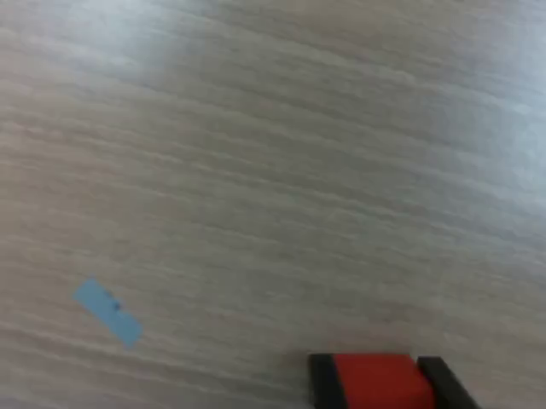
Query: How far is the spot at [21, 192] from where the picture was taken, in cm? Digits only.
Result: 15.5
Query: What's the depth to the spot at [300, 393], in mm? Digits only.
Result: 166
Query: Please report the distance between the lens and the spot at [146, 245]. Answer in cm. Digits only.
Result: 15.9
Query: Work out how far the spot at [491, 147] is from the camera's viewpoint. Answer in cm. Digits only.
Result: 16.4
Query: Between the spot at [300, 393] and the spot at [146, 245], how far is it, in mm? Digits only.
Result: 67
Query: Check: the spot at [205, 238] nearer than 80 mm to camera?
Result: no
